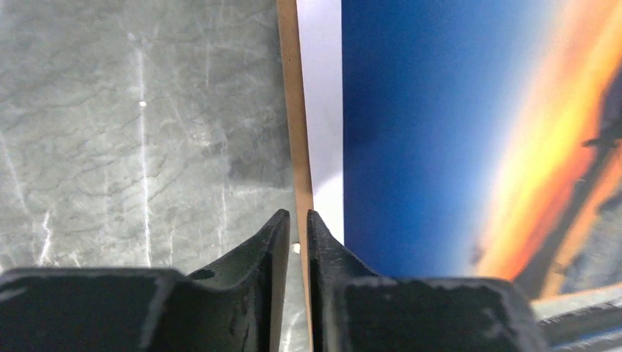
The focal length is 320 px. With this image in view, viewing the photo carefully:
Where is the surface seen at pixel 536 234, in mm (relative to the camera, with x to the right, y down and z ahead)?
(160, 40, 221)

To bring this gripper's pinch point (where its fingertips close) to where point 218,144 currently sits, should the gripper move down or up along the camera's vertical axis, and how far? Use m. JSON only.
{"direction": "up", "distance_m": 0.033}

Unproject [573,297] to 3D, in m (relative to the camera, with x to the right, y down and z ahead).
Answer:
(0.237, 0.107, 0.282)

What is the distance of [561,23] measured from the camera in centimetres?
13.6

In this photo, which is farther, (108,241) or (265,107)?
(108,241)

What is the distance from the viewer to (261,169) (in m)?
0.154

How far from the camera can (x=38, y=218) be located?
14.8 cm

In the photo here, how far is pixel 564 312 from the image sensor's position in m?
0.298

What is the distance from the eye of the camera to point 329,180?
0.535 ft

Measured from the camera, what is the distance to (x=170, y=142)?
13.8 cm

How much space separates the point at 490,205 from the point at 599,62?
8.9 cm

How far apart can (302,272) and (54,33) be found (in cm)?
16.7

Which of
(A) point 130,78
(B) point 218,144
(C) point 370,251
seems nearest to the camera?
(A) point 130,78

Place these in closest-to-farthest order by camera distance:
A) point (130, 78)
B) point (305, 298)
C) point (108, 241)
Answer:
point (130, 78)
point (108, 241)
point (305, 298)

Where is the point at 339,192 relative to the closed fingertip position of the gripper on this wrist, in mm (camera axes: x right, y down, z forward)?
(21, -10, 19)

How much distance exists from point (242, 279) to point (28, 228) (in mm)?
143

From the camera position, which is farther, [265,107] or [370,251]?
[370,251]

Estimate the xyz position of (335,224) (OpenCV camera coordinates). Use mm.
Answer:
(15, 27, 181)

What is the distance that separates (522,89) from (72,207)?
0.222 meters

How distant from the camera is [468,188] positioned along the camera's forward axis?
0.183 meters

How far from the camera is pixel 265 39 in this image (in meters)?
0.121

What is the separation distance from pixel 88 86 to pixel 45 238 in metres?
0.087

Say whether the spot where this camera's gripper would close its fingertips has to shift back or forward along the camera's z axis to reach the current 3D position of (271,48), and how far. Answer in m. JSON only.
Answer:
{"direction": "back", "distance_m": 0.026}

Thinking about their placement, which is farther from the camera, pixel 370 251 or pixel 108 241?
pixel 370 251

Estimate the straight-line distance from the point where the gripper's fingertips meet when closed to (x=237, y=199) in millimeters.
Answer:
34

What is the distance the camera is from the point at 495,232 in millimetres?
210

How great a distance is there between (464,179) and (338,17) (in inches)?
4.52
